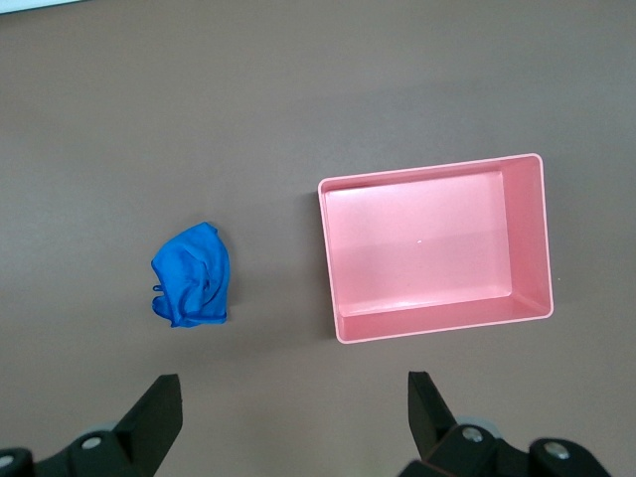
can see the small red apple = NO
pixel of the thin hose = not in view
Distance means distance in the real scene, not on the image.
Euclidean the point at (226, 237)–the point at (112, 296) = 22 cm
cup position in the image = no cup in view
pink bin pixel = (437, 248)
